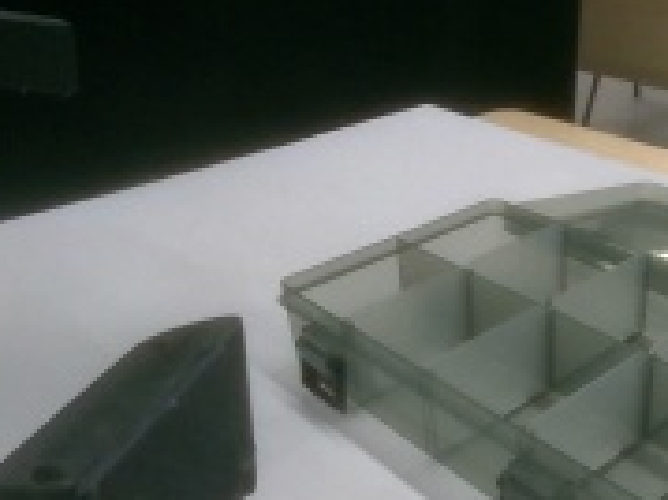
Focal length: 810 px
depth from camera for pixel [363, 27]
About 39.0 inches.
From the viewpoint of this shot, is pixel [307, 5] under 23 inches away? Reply YES or NO.
NO.
Need depth of pixel [326, 266] from the camera.
Looks like 14.5 inches.
What distance separates pixel [643, 57] from the camera?
About 75.5 inches from the camera.
What distance separates pixel [147, 110] from the camera?
Approximately 33.0 inches.
